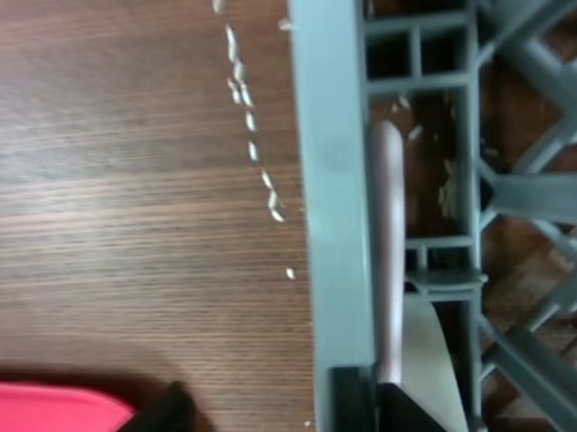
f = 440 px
In the left-right direction, the large grey plastic grid-floored rack located at (x=334, y=203) is displaced from the claw by one centimetre to the right.
Measured in the wrist cam image, the large grey plastic grid-floored rack located at (x=334, y=203)'s vertical distance from the end effector's aim line is five centimetres up.
The large grey plastic grid-floored rack located at (x=334, y=203) is at a depth of eight centimetres.
